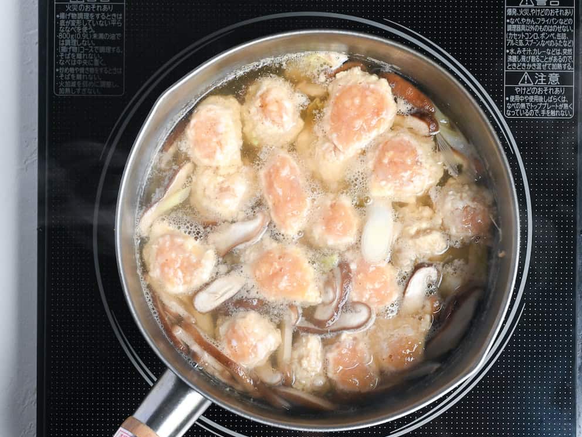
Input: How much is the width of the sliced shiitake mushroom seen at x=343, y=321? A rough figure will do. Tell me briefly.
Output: I'd put it at 12 millimeters.
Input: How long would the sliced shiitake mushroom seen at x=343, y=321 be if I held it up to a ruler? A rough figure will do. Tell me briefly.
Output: Best guess, 40 millimeters.
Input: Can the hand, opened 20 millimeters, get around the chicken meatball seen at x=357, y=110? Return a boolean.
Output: false
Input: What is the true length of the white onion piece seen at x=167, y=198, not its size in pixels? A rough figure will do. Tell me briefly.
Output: 47 millimeters or so.
